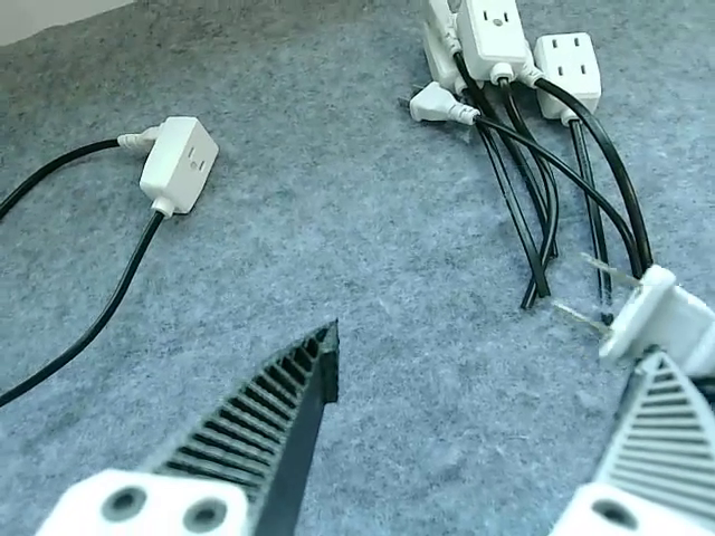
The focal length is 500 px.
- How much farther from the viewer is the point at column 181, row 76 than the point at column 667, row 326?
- 23.9 cm
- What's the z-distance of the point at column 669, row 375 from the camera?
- 9.2 cm
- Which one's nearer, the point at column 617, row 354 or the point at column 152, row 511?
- the point at column 152, row 511
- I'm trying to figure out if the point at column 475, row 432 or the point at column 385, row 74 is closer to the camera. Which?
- the point at column 475, row 432
